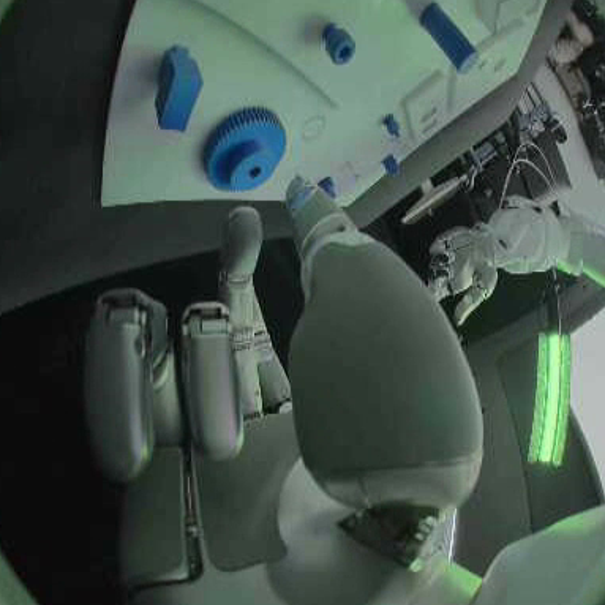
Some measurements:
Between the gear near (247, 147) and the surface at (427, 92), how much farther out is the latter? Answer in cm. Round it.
4 cm
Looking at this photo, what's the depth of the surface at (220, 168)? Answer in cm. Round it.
12 cm
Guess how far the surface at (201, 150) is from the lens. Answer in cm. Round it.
12 cm
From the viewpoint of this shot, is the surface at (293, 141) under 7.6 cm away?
nope
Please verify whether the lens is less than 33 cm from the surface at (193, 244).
yep
